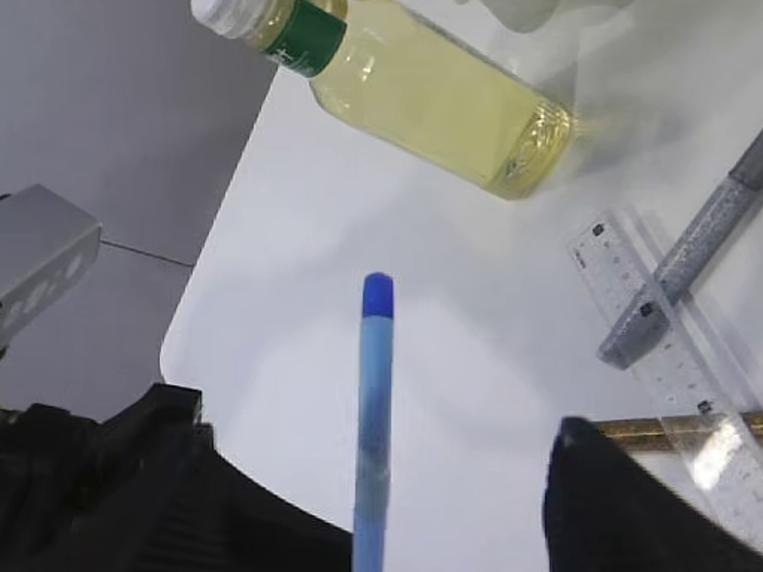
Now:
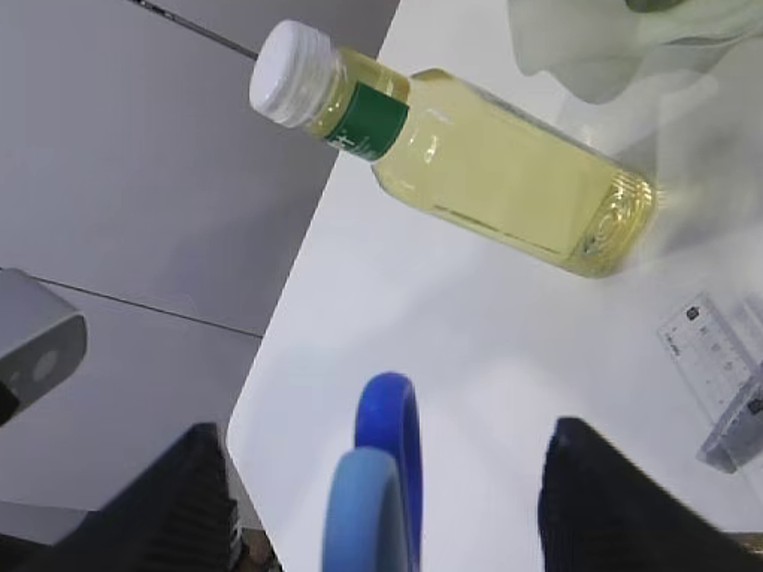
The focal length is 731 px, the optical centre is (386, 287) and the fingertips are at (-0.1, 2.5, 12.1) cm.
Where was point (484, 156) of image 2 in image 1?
[417, 77]
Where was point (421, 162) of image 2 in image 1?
[358, 80]
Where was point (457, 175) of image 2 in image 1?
[392, 95]
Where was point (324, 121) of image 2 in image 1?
[264, 34]
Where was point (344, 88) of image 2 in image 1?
[283, 3]
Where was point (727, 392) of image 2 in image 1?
[624, 298]
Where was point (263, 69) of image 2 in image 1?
out of view
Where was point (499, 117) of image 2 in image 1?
[431, 39]
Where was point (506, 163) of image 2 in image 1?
[438, 85]
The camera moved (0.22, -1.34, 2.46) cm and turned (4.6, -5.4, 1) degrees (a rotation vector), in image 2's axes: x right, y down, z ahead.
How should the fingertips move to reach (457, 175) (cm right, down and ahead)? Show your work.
Same point in image 1: (392, 95)
Lens distortion: small
Without the rotation = (392, 95) rotated by (-4.6, 5.4, -1) degrees = (458, 155)
Parallax in y = 155 − 175 = -20 px
Pixels from centre = 155 − 287 = -132 px
Depth = (focal length × move down − pixels from centre × move ahead) ÷ parallax = (731 × (-1.34) − (-132) × 2.46) ÷ (-20) = (-979.54 − (-324.72)) ÷ (-20) = -654.82 ÷ (-20) = 32.7 cm
Right of the camera = (x − centre x) × depth ÷ focal length = (457 − 386) × 32.7 ÷ 731 = 3.2 cm
Down from the camera = (y − centre y) × depth ÷ focal length = (175 − 287) × 32.7 ÷ 731 = -5.0 cm
From the fingertips = (right, down, depth) − fingertips = (3.2, -5.0, 32.7) − (-0.1, 2.5, 12.1) = (3.3, -7.5, 20.6) cm
Between the fingers? no
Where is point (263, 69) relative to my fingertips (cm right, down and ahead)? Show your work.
Same point in image 1: out of view, so can't triangulate
Depth ≈ 31.0 cm
Right of the camera = (x − centre x) × depth ÷ focal length = (263 − 386) × 31.0 ÷ 731 = -5.2 cm
Down from the camera = (y − centre y) × depth ÷ focal length = (69 − 287) × 31.0 ÷ 731 = -9.2 cm
From the fingertips = (right, down, depth) − fingertips = (-5.2, -9.2, 31.0) − (-0.1, 2.5, 12.1) = (-5.1, -11.7, 18.9) cm
Between the fingers? no
